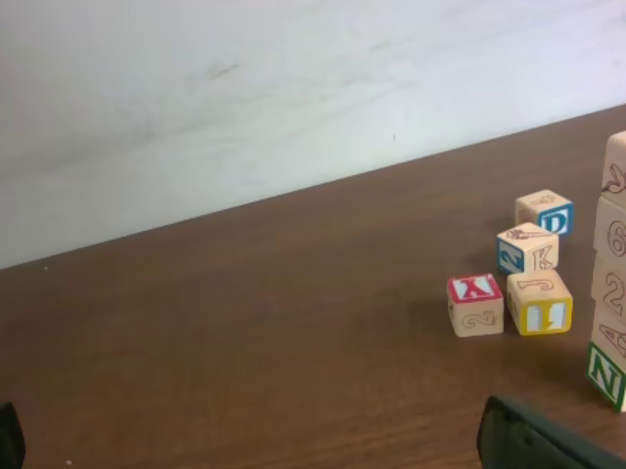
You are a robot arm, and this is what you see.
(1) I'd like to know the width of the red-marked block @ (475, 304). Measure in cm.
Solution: 3.4 centimeters
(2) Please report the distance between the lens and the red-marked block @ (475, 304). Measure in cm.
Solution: It's 31.1 centimeters away.
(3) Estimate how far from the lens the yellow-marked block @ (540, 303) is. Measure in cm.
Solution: 29.6 centimeters, roughly.
